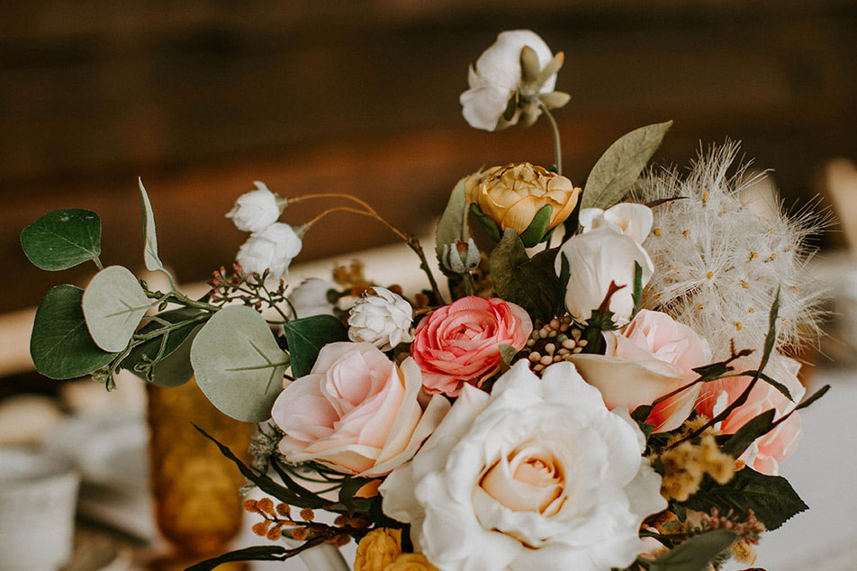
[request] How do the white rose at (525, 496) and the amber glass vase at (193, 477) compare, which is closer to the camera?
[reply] white rose
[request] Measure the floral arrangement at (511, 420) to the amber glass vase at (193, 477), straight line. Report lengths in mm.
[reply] 522
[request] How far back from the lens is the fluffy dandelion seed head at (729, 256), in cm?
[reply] 92.0
